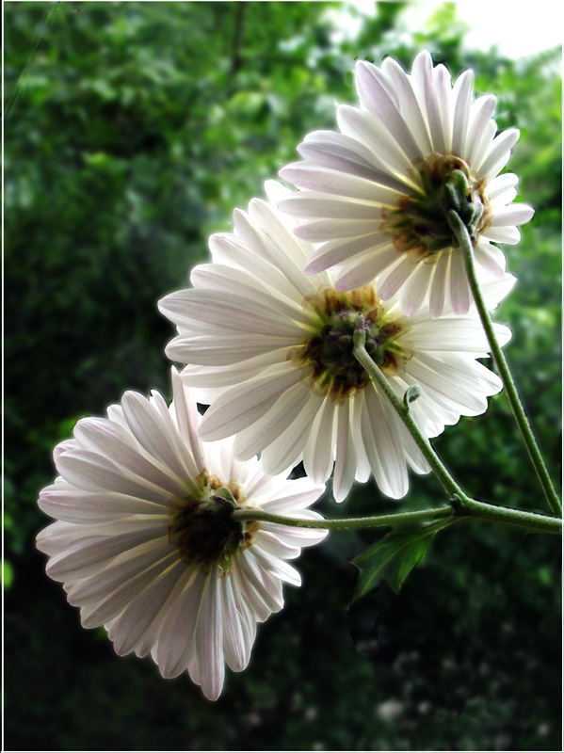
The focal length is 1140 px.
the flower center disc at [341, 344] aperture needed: 0.019 m
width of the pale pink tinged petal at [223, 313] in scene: 0.006 m
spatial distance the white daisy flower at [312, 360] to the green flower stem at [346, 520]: 0.031 m
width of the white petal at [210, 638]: 0.005 m
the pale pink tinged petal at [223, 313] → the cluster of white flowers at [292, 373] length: 0.017 m
